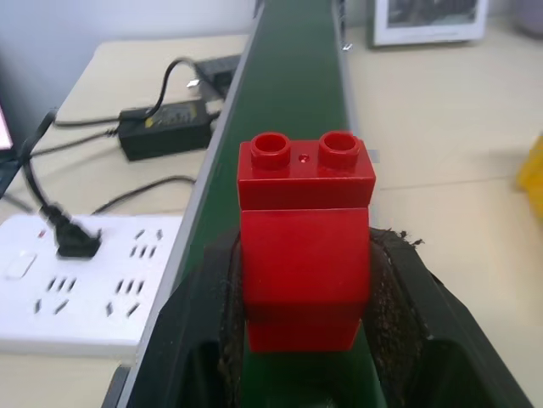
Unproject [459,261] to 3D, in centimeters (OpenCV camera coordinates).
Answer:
(13.8, 4.1, 24.4)

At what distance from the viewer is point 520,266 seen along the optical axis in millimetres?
238

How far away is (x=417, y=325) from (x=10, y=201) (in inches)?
15.19

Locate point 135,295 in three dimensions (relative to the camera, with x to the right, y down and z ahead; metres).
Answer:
(-0.084, 0.056, 0.206)

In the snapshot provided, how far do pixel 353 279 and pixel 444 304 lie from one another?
0.024 metres

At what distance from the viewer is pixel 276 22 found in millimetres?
392

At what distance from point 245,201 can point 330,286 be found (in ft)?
0.099

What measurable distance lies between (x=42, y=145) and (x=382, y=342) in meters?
0.429

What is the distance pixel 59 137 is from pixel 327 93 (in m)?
0.317

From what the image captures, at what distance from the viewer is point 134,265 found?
0.222m

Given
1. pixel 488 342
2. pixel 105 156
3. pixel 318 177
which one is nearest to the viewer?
pixel 488 342

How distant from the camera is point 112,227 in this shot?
246mm

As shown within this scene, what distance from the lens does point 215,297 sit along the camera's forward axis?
66 millimetres

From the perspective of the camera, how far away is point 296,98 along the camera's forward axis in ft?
0.854

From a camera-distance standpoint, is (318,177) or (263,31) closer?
(318,177)

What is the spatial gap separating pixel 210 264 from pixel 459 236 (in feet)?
0.804

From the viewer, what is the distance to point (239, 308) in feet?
0.249

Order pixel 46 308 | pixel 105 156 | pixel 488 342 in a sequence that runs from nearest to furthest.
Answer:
1. pixel 488 342
2. pixel 46 308
3. pixel 105 156

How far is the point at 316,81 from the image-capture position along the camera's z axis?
27.8 cm

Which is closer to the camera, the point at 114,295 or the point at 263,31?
the point at 114,295

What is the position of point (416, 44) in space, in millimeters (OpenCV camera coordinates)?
(223, -248, 512)

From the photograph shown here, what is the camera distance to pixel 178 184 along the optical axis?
323 millimetres

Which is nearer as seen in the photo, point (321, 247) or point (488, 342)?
point (488, 342)
